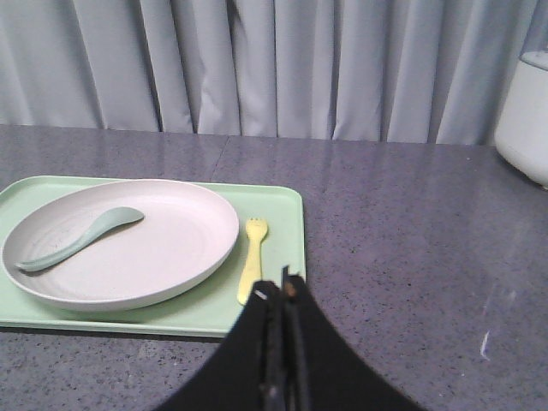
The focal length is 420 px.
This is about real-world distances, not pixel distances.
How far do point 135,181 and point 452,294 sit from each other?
38.1cm

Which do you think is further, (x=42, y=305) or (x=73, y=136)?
(x=73, y=136)

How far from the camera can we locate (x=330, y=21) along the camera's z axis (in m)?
0.687

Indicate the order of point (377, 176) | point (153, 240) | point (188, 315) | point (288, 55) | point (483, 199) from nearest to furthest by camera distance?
point (188, 315)
point (153, 240)
point (483, 199)
point (377, 176)
point (288, 55)

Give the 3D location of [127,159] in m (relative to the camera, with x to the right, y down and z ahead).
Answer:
(-0.229, -0.057, 0.673)

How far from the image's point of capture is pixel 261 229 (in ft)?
1.588

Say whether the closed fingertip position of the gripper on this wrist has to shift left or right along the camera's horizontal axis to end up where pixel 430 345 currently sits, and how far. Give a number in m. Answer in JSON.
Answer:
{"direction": "right", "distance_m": 0.128}

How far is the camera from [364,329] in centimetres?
36.2

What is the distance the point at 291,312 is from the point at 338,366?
0.071ft

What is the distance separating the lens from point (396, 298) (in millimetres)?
398

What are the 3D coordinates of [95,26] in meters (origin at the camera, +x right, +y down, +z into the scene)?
(-0.290, -0.279, 0.702)

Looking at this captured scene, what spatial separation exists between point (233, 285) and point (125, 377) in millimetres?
125

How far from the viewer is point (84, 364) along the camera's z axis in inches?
12.68

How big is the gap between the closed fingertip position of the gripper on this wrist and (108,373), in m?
0.254

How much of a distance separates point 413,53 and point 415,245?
375mm

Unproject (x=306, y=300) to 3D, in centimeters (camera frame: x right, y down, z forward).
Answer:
(0.8, 2.4, 9.7)

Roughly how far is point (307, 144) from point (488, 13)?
0.347 m

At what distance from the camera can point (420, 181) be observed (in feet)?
2.081

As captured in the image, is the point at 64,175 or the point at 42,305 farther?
the point at 64,175

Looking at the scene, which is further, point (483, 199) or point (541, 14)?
point (541, 14)

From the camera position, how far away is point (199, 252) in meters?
0.449

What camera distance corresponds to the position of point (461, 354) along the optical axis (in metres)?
0.341

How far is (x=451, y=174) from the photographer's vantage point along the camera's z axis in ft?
2.166

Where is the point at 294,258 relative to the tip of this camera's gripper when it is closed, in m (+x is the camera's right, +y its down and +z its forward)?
(0.021, 0.034, 0.329)

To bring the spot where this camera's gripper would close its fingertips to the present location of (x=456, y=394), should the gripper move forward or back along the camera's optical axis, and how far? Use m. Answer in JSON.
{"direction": "forward", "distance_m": 0.192}

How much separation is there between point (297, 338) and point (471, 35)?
725 millimetres

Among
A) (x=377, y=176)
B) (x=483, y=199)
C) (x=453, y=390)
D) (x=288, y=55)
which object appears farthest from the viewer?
(x=288, y=55)
